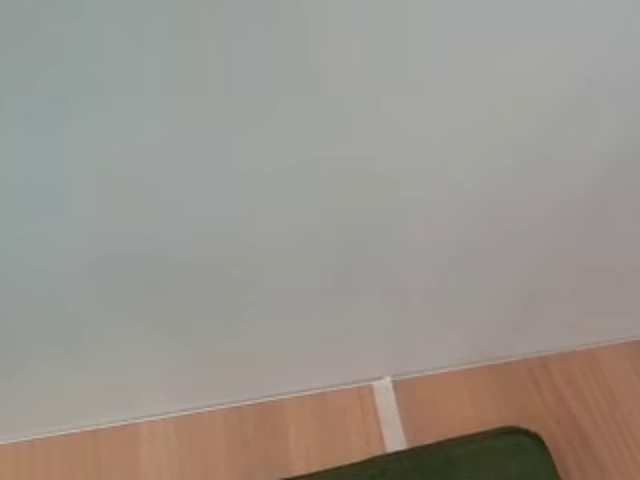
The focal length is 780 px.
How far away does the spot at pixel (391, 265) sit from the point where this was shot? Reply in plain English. Depth: 37.7cm.
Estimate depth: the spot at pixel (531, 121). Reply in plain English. Somewhere near 32.1cm.
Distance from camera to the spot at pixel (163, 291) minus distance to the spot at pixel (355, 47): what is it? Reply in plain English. It's 8.2cm deeper.
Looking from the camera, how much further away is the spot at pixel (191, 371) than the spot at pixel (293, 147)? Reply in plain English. Just about 10.2cm.
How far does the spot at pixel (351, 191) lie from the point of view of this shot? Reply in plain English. 33.6cm.
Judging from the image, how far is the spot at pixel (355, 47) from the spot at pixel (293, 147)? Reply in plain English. ~4.9cm
